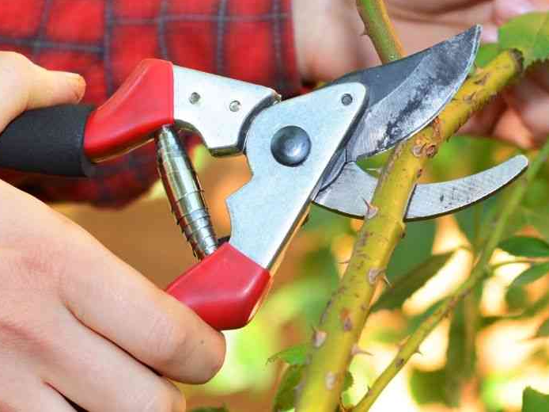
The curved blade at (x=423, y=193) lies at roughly 54.5 cm from the camera.
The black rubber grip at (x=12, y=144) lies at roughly 52.7 cm from the camera.
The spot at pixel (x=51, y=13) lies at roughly 72.7 cm from the camera.
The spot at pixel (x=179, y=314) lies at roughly 50.7 cm from the camera.
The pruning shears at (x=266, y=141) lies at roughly 54.0 cm from the camera.
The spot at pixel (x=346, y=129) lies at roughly 53.4 cm from the camera.
